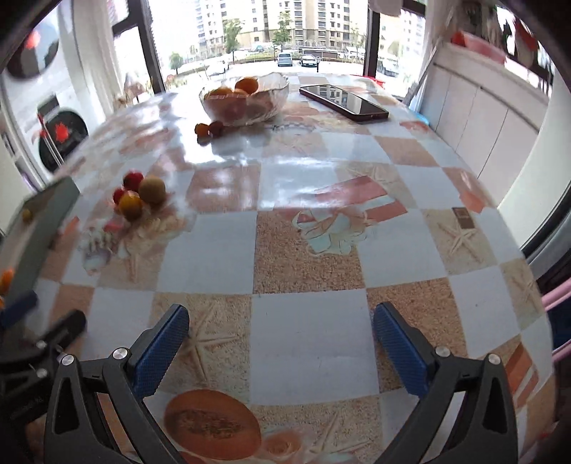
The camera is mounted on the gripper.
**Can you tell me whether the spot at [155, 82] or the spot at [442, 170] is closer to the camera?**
The spot at [442, 170].

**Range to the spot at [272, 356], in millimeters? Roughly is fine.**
103 millimeters.

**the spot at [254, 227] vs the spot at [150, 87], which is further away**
The spot at [150, 87].

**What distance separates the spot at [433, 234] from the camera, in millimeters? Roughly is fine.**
141 millimeters.

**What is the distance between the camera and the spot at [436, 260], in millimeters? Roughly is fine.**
128 millimeters.

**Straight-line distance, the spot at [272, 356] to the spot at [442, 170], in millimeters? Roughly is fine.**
248 millimeters.

